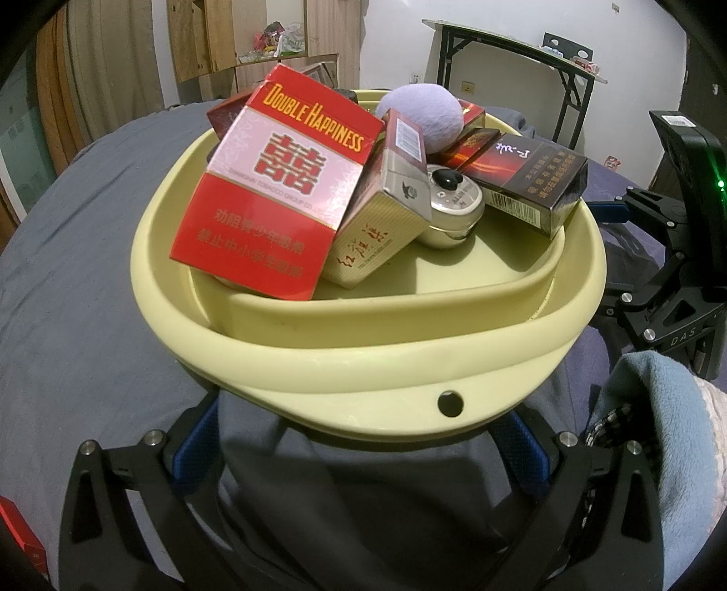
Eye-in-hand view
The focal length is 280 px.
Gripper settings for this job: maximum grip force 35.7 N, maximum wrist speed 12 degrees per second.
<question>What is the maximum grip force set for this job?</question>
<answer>The maximum grip force is set to 35.7 N.</answer>
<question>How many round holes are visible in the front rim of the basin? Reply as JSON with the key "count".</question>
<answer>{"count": 1}</answer>
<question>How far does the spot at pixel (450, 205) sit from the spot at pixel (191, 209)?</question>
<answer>Roughly 10.8 cm.</answer>
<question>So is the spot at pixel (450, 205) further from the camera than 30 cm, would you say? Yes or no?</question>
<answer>No</answer>
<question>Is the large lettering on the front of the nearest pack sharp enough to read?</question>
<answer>Yes, the large lettering is clear enough to read as "Double Happiness".</answer>
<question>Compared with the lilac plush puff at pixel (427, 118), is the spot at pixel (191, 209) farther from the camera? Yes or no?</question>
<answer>No</answer>
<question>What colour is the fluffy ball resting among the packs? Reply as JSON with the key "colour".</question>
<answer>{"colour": "lilac"}</answer>
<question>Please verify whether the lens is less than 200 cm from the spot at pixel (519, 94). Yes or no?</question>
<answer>Yes</answer>
